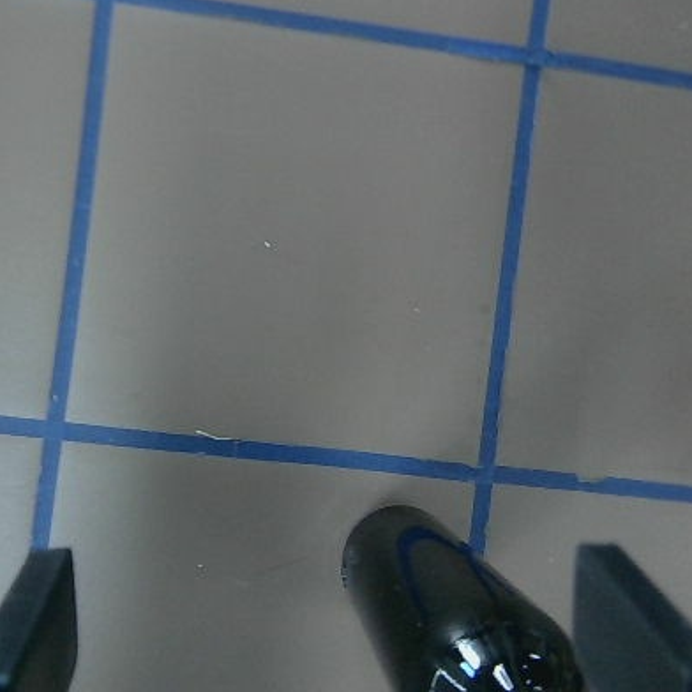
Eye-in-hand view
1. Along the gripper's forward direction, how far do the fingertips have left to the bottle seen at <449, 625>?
5.6 inches
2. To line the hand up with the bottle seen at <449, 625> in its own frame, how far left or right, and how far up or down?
right: 2.4 inches; down: 3.7 inches
